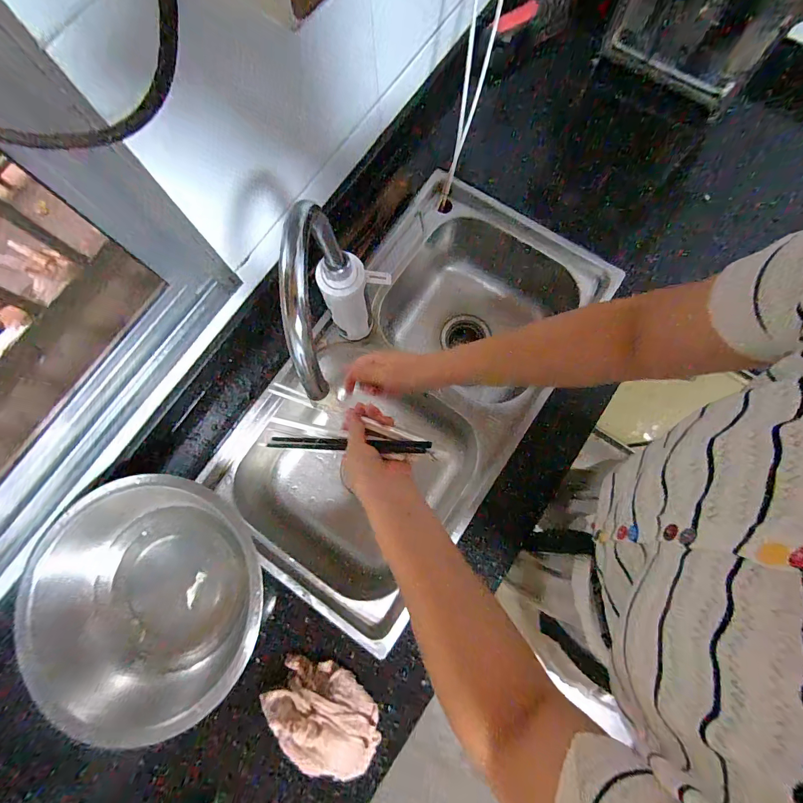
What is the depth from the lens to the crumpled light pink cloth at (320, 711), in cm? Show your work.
Opposite edges: (330, 659), (330, 778)
Real size across the line of sight ≈ 16.3 cm
Size in pixels = 778 − 659 = 119 px
Focal length ≈ 380 px
Depth = focal length × real size / size in pixels = 380 × 16.3 / 119 = 52.1 cm
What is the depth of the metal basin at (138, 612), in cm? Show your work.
Opposite edges: (138, 475), (138, 749)
Real size across the line of sight ≈ 38.4 cm
Size in pixels = 749 − 475 = 274 px
Depth = focal length × real size / size in pixels = 380 × 38.4 / 274 = 53.3 cm
